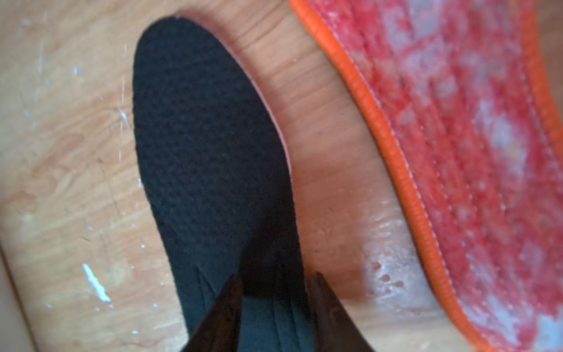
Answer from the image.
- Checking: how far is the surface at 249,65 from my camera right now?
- Around 9.7 cm
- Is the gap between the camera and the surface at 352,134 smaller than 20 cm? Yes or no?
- Yes
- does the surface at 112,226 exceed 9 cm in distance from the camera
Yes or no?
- Yes
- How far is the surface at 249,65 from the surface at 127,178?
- Around 9.5 cm
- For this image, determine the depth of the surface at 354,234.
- Around 9.1 cm
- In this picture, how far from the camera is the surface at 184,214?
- Around 10.4 cm
